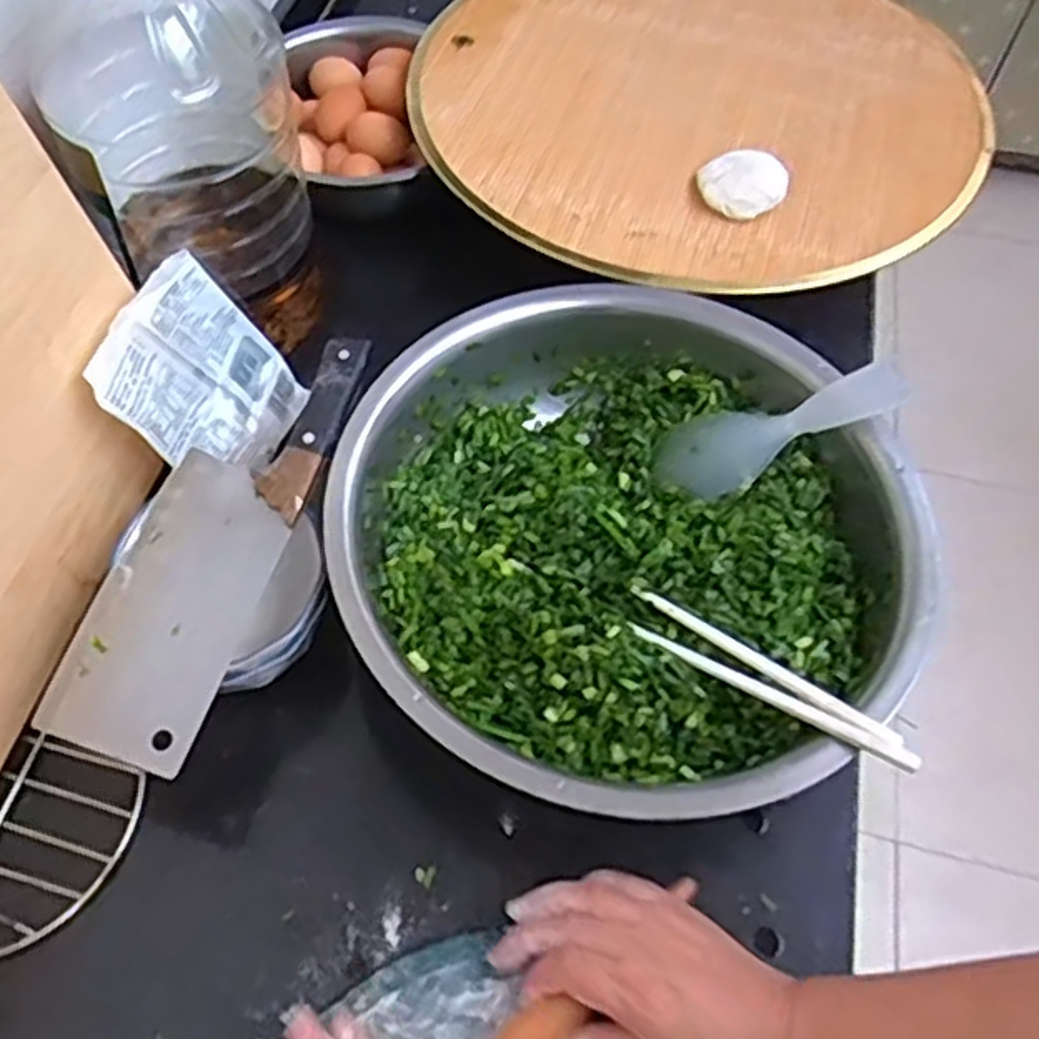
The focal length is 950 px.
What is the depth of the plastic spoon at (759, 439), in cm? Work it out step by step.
Edges: (651, 473), (902, 398)
Physical span across the line of sight ≈ 17.0 cm
Apparent span = √((902 - 651)² + (473 - 398)²) = 262 px
Distance = focal length × physical span / apparent span = 950 × 17.0 / 262 = 61.6 cm
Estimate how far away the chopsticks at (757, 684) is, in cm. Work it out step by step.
Edges: (636, 625), (912, 773)
Physical span across the line of sight ≈ 16.7 cm
Apparent span = √((912 - 636)² + (773 - 625)²) = 313 px
Distance = focal length × physical span / apparent span = 950 × 16.7 / 313 = 50.7 cm
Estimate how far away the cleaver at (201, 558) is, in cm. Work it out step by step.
Edges: (340, 338), (126, 769)
Physical span across the line of sight ≈ 28.7 cm
Apparent span = √((340 - 126)² + (769 - 338)²) = 481 px
Distance = focal length × physical span / apparent span = 950 × 28.7 / 481 = 56.7 cm
